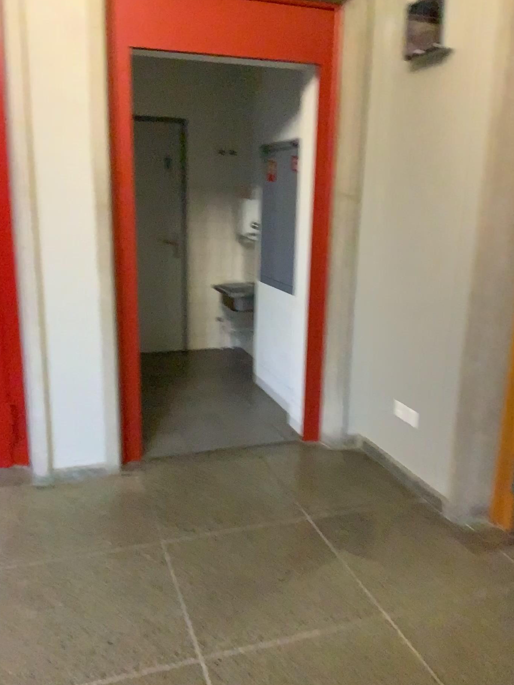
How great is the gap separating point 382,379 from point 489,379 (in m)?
0.82

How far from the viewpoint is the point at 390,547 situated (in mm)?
2535

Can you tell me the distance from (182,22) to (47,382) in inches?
72.3

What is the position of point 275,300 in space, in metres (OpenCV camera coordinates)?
(0.13, -0.30, 4.22)

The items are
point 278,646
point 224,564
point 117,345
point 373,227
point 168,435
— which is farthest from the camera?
point 168,435

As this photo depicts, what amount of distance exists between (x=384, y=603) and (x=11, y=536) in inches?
60.8

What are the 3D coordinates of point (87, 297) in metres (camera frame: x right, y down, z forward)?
(-0.82, -0.22, 2.89)

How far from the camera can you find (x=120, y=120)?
9.28 feet

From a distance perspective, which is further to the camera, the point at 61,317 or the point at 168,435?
the point at 168,435

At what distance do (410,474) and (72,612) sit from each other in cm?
177

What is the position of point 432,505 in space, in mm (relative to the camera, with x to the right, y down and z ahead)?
(846, 785, 2895)

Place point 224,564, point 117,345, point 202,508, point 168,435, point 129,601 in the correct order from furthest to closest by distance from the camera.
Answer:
point 168,435
point 117,345
point 202,508
point 224,564
point 129,601

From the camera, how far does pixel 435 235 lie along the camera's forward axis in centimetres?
282

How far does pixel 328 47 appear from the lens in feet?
10.0

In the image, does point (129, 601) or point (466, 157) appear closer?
point (129, 601)

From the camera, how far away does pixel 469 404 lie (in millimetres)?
2607

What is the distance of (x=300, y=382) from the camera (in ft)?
11.8

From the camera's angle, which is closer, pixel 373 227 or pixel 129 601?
pixel 129 601

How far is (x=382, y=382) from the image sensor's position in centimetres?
334

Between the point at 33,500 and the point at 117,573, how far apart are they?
746mm

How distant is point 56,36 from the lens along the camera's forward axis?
257cm

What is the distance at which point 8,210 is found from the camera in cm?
288

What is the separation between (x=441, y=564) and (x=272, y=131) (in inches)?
116
